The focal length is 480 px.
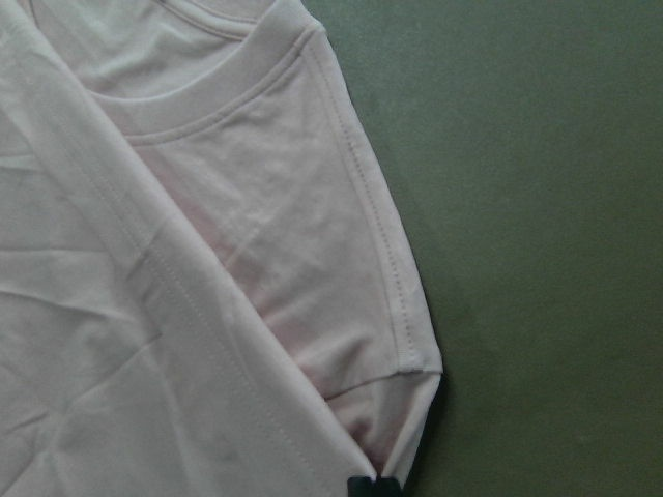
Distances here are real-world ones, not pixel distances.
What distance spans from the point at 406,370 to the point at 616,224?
81mm

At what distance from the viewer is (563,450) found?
146 mm

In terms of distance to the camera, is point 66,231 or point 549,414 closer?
point 549,414

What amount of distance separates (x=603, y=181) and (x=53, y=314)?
0.211 m

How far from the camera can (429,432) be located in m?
0.156

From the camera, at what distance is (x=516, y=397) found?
0.151 metres

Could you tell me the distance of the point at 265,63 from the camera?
187mm

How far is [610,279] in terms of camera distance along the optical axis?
150 millimetres

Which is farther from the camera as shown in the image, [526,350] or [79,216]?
[79,216]

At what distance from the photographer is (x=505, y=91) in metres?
0.166

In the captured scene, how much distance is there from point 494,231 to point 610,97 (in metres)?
0.058

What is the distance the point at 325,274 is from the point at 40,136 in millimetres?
143

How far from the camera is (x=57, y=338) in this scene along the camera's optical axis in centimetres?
19.3

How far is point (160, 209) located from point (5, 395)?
0.101 meters

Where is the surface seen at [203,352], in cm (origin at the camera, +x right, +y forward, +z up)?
(-4.7, 17.5, -3.9)

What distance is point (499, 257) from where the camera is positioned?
0.520ft

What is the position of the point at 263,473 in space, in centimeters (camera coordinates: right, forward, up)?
(-2.4, 16.5, -7.8)

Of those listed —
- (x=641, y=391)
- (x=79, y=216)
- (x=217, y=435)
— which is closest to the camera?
(x=641, y=391)

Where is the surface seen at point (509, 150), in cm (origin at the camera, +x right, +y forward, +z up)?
(6.0, 16.3, 3.3)

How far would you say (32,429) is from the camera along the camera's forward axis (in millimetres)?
190

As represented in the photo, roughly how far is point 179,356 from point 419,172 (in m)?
0.111

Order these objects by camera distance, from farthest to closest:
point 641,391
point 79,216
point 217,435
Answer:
1. point 79,216
2. point 217,435
3. point 641,391

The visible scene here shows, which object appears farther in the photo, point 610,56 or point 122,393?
point 122,393
